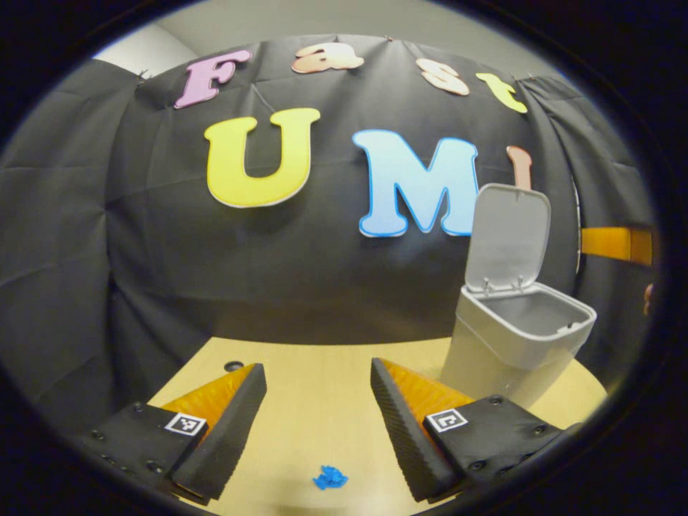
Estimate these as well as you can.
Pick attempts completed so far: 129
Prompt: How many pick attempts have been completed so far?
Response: So far, 129 pick attempts have been completed.

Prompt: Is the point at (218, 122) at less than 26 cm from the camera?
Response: No

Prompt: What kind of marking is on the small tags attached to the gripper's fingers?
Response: Black-and-white square fiducial markers

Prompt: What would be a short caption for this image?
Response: Robot gripper facing colourful letters and an open bin

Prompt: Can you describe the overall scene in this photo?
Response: A two-fingered gripper with black and orange jaws reaches over a light wood surface that holds a small crumpled blue item and a grey bin with its lid open. Behind it, a black cloth backdrop is decorated with large colourful letters. The view is wide-angle, with dark, rounded edges.

